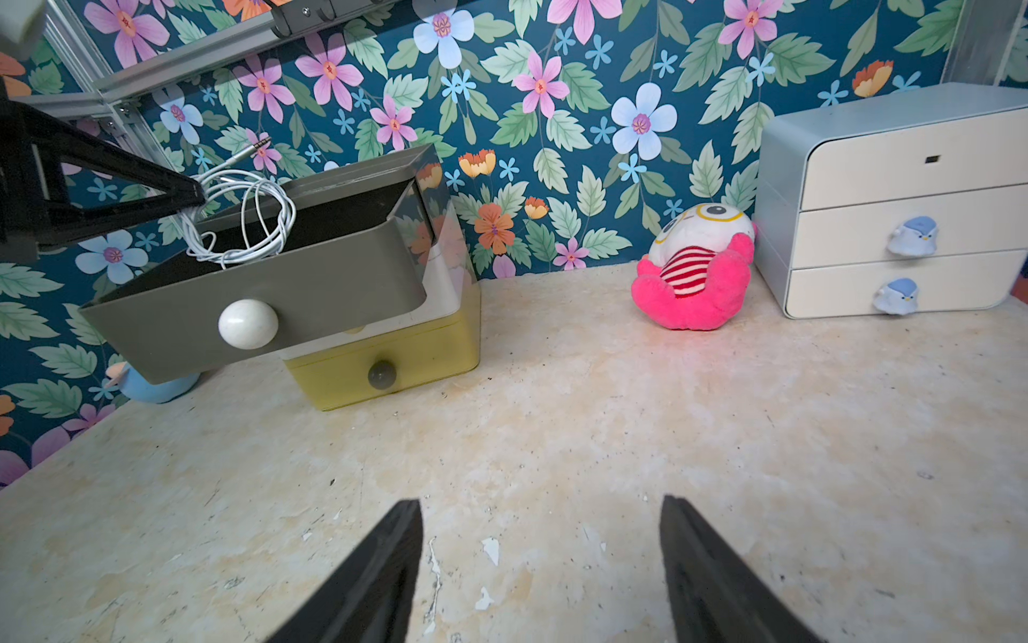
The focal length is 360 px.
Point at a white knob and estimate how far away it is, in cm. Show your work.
Pixel: (248, 322)
Endpoints: (248, 299), (248, 349)
Size in the image = 349 - 299 = 50 px
Actual size ≈ 2.9 cm
Distance = focal length × actual size / size in the image = 360 × 2.9 / 50 = 20.9 cm
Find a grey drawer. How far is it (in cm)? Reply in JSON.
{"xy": [344, 277], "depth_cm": 23.2}
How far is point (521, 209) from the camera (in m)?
0.588
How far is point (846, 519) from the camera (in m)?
0.221
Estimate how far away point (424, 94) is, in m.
0.528
